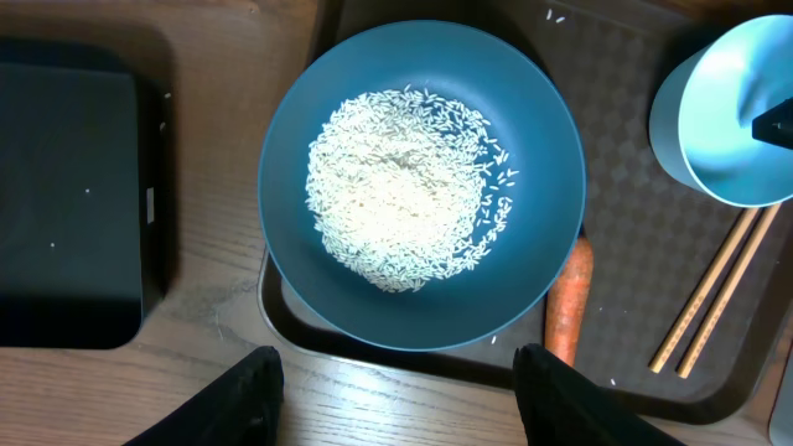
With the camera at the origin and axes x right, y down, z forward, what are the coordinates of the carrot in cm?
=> (12.2, 5.0, 29.1)
